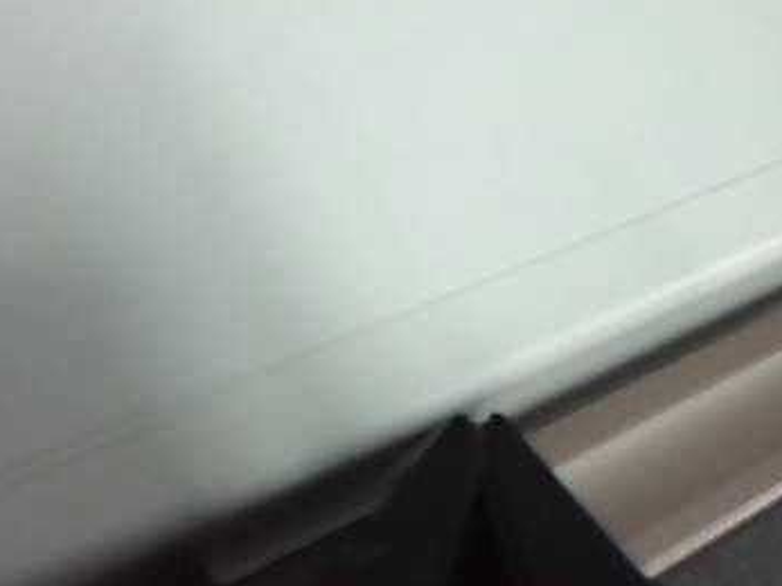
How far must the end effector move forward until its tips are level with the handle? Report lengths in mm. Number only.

18

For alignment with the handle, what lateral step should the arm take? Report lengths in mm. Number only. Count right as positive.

37

